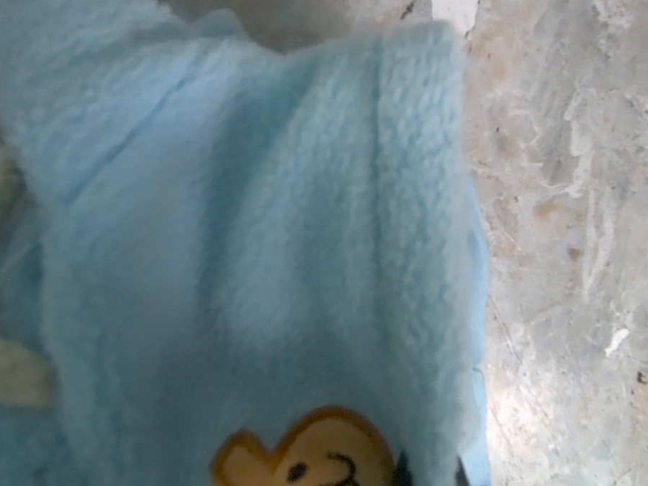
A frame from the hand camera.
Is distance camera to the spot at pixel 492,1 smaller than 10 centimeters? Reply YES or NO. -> NO.
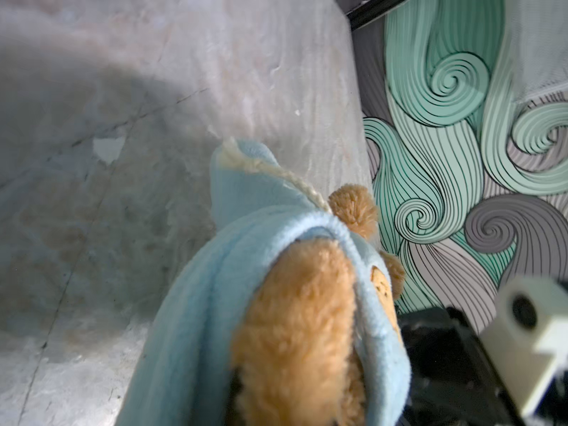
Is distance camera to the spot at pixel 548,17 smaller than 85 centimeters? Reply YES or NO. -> YES.
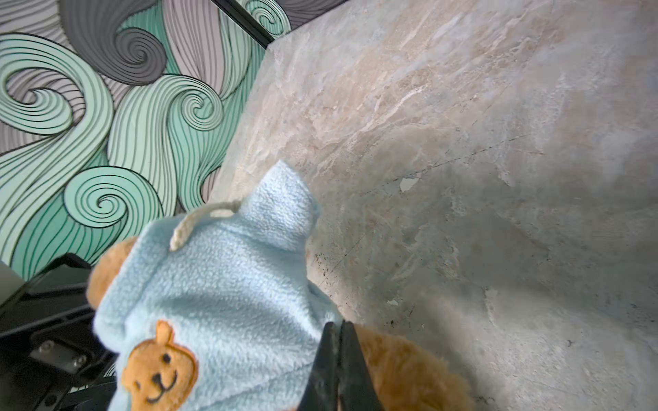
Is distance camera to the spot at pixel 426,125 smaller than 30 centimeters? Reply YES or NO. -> YES.
